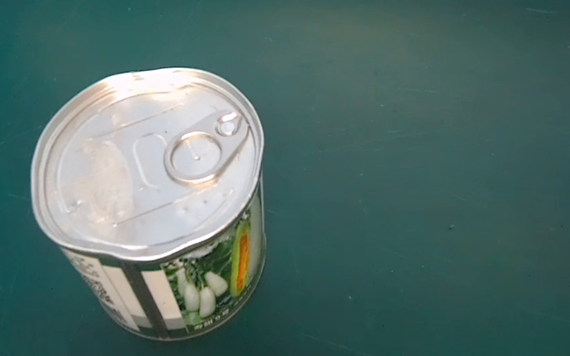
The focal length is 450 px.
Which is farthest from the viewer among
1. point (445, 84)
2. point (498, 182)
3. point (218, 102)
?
point (445, 84)

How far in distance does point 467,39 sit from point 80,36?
0.23 metres

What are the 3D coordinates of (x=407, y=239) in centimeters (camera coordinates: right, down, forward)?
(5.0, 2.4, 19.4)

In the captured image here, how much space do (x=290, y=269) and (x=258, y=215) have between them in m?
0.05

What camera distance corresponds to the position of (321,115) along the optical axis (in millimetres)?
230

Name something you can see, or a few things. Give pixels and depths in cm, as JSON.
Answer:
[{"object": "labelled tin can", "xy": [152, 197], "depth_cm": 13.4}]

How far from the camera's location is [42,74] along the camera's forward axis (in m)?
0.24

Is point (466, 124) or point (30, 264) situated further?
point (466, 124)

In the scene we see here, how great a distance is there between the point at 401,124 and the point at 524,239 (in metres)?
0.07

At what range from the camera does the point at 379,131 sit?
22.5cm

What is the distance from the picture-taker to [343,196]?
20.4 centimetres

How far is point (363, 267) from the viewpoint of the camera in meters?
0.19

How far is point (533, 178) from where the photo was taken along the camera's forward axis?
0.21m

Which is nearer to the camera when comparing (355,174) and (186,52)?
(355,174)

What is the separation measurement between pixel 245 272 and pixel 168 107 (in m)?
0.06

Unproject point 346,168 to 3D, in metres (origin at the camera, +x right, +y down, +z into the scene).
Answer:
(0.028, -0.004, 0.212)

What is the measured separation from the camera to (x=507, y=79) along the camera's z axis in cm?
24.7

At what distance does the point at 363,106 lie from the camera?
0.765ft
